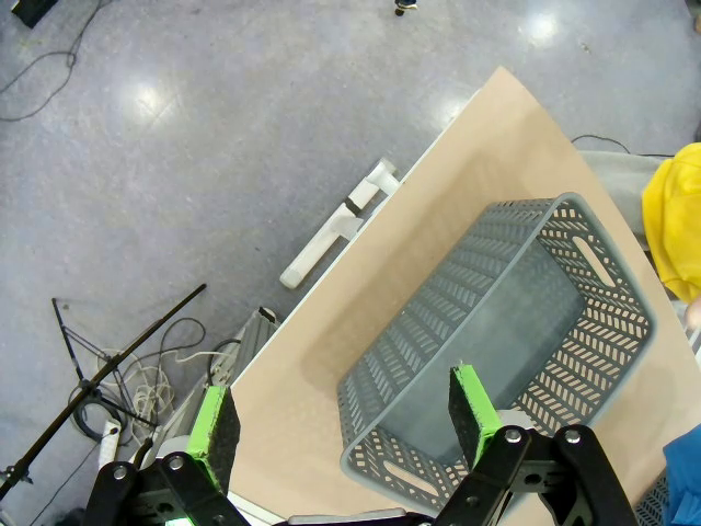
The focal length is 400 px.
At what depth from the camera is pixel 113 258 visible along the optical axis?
3.813ft

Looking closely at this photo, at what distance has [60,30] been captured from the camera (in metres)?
0.961

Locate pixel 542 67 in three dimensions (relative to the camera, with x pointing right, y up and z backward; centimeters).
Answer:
(75.1, 77.5, -128.5)

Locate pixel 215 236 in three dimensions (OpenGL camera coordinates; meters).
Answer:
(-0.429, 0.095, -1.209)

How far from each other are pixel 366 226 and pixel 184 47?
3.633ft

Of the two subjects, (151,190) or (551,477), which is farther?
(151,190)

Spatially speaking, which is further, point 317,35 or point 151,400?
point 151,400

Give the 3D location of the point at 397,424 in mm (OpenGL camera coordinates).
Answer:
(55, -186, -437)

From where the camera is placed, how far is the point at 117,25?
101.1 cm

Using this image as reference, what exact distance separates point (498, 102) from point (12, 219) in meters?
1.546

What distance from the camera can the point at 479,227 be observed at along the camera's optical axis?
0.388 metres

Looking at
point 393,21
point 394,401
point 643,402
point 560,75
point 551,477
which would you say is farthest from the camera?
point 560,75

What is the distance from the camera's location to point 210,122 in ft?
3.743

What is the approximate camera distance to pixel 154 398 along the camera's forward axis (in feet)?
4.114

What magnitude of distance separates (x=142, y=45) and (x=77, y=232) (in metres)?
0.670

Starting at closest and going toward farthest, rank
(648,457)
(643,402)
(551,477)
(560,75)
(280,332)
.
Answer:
1. (551,477)
2. (280,332)
3. (643,402)
4. (648,457)
5. (560,75)

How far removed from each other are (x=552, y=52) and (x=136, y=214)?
1.659m

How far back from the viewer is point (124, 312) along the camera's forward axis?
120.1 centimetres

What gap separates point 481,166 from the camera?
0.402 metres

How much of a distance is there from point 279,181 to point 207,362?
65.7 cm

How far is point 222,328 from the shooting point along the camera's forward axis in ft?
4.152

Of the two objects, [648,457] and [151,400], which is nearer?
[648,457]

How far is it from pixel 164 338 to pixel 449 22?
1.491 m
